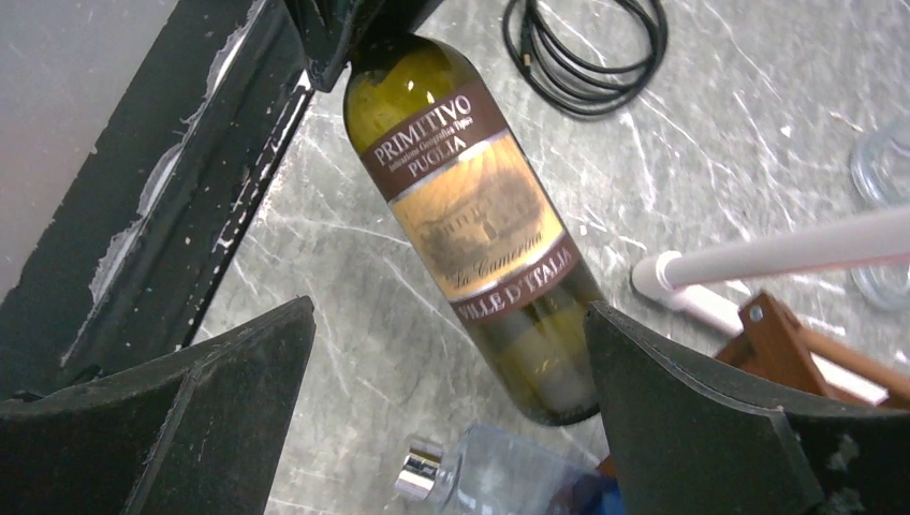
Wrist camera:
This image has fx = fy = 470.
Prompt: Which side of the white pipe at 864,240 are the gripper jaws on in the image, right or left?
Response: left

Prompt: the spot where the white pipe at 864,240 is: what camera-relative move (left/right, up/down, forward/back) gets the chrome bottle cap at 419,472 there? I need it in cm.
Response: right 21.5, then up 13.5, then back 5.7

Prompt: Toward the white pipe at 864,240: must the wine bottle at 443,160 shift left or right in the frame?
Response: right

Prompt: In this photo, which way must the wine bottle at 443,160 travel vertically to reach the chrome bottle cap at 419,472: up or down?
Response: down

